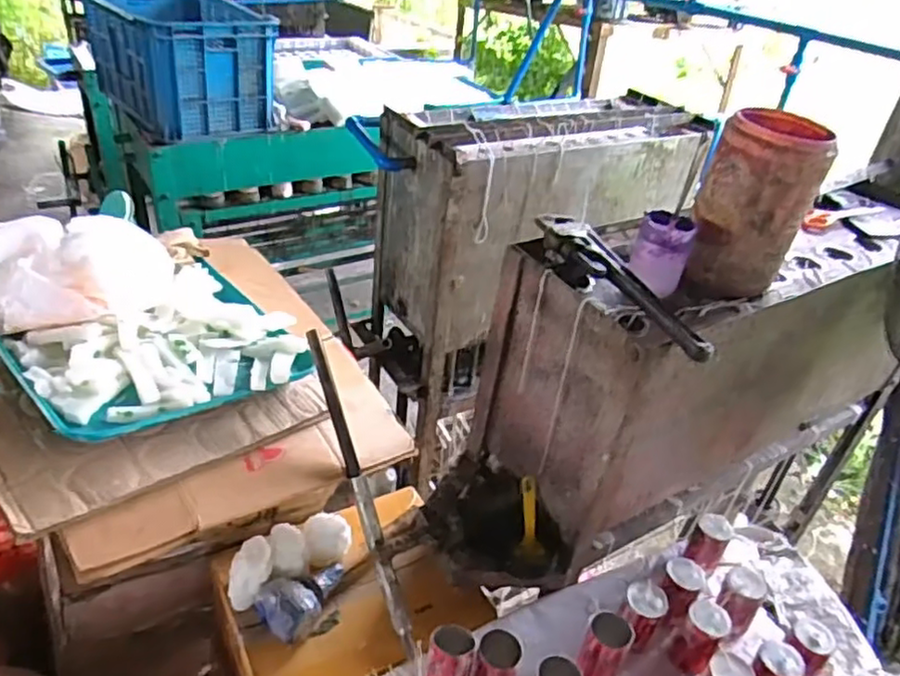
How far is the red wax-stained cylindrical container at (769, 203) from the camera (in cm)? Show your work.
Edges: (788, 112), (716, 298)
True size ≈ 26.1 cm
Size in the image = √((788 − 716)² + (298 − 112)²) = 199 px
Focal length ≈ 670 px
Distance = focal length × true size ÷ size in the image = 670 × 26.1 ÷ 199 = 87.9 cm
